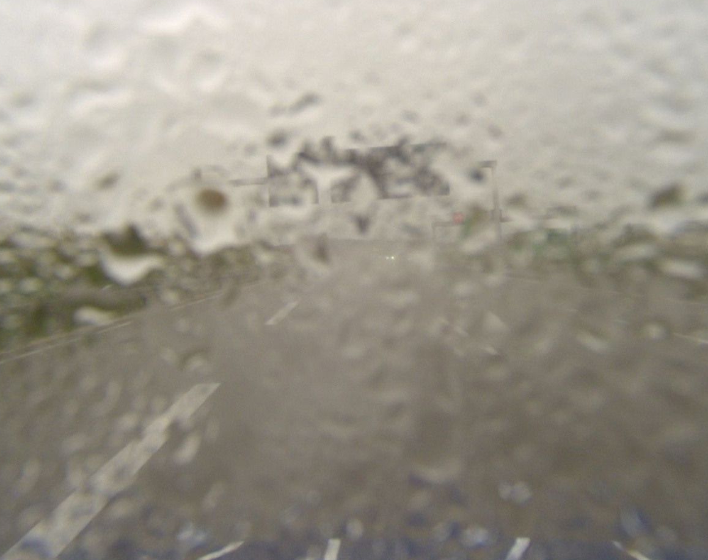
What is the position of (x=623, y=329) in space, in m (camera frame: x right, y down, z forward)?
(5.32, 0.97, 11.28)

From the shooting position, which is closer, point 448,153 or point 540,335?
point 540,335

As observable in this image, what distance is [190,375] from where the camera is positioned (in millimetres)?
7973

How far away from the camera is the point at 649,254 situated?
21.3 m

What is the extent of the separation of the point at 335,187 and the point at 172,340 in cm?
2953

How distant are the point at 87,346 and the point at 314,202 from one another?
33.1 m

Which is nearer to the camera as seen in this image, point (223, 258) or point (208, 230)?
point (208, 230)

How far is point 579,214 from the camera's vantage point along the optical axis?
253 feet

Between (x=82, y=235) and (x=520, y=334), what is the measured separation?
2526 centimetres

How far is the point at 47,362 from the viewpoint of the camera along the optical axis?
927cm

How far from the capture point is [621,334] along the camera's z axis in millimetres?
10643

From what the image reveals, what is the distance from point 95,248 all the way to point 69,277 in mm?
7405

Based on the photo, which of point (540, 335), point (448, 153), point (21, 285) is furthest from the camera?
point (448, 153)

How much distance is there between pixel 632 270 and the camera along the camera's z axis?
2069cm

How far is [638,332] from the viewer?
1101 cm

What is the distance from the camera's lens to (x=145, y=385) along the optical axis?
24.3 feet

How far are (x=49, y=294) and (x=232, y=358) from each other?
1252cm

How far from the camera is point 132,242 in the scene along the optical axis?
116 ft

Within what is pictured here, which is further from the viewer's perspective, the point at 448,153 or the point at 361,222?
the point at 448,153

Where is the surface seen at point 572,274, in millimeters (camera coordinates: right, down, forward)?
(10092, -283, 26236)

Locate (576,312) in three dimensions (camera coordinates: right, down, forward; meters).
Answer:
(5.69, 0.80, 14.57)

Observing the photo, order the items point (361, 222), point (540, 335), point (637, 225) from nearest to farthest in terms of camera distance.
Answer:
point (361, 222)
point (540, 335)
point (637, 225)

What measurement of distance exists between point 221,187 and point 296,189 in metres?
5.81
